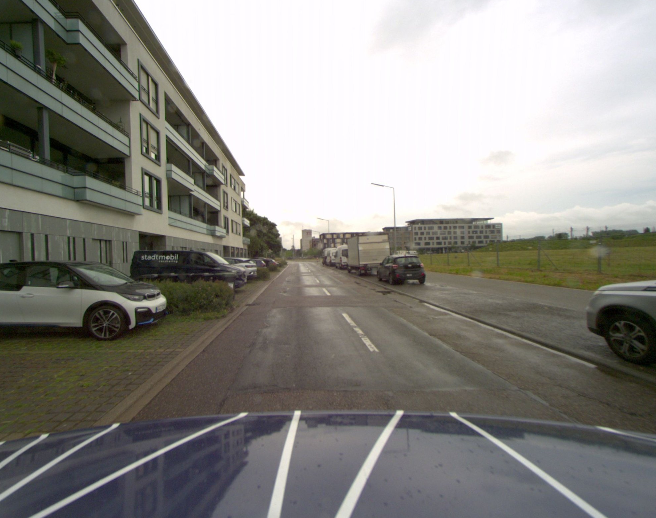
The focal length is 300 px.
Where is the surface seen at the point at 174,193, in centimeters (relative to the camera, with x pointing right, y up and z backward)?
(-1446, 612, -2712)

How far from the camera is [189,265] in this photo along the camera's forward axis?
1252 centimetres

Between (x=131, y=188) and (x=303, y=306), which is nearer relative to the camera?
(x=303, y=306)

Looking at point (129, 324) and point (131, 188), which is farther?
point (131, 188)

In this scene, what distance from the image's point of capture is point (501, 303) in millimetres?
9500

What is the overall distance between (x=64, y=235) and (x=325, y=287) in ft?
39.1

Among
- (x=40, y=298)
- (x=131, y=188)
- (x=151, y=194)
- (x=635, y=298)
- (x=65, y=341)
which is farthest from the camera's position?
(x=151, y=194)

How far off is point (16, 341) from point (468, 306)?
10820 millimetres

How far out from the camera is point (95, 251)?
1406 centimetres

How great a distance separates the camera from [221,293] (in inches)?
331

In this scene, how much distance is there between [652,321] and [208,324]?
778cm

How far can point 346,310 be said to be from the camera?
9.09m

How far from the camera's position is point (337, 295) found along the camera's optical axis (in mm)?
12131

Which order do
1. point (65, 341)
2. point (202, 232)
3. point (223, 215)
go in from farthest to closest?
point (223, 215)
point (202, 232)
point (65, 341)

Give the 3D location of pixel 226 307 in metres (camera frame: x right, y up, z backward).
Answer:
(-2.96, -1.42, -8.55)

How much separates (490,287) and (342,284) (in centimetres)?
684

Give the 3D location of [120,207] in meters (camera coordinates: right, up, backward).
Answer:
(-11.14, 2.77, -15.28)

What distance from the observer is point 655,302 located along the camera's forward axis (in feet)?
13.8

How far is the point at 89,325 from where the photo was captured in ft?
17.4

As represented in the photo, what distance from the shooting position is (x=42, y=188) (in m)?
11.0

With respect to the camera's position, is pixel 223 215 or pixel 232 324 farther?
pixel 223 215

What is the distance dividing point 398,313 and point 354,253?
46.3 feet

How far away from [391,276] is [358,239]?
649 centimetres
